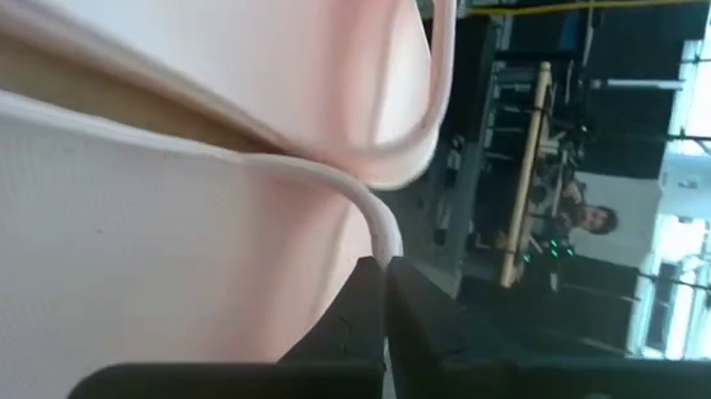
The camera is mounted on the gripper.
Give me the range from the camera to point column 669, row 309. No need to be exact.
2.7 m, roughly.
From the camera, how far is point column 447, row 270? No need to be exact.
About 2.4 m from the camera.
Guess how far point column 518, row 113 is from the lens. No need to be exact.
About 2.3 m from the camera.
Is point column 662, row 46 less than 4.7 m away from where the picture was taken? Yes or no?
yes
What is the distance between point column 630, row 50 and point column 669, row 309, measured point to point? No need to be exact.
Around 1.7 m.
